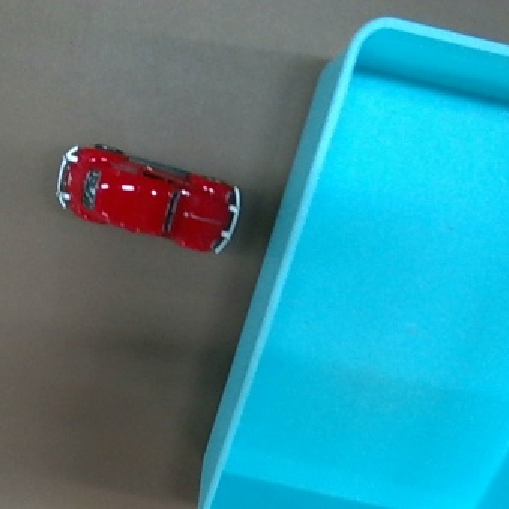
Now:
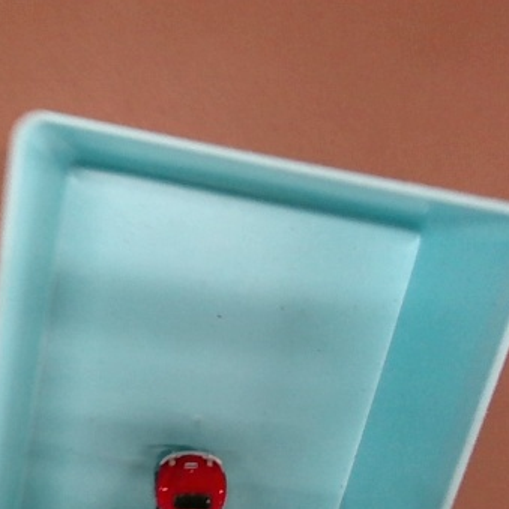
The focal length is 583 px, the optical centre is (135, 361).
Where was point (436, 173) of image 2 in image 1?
out of view
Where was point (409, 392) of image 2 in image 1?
out of view
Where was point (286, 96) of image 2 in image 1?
out of view
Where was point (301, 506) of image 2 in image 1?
[493, 411]
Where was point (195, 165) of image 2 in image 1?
[498, 77]
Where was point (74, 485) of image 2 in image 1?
[282, 384]
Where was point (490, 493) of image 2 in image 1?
out of view
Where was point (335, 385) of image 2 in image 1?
out of view
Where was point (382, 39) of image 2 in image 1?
out of view
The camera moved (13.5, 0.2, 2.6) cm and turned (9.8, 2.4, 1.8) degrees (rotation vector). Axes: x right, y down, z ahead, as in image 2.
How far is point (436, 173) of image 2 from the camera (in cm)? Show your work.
In image 1: out of view, so can't triangulate
Depth by eye ≈ 34.6 cm
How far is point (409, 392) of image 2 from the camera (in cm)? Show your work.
In image 1: out of view, so can't triangulate
Depth by eye ≈ 34.1 cm
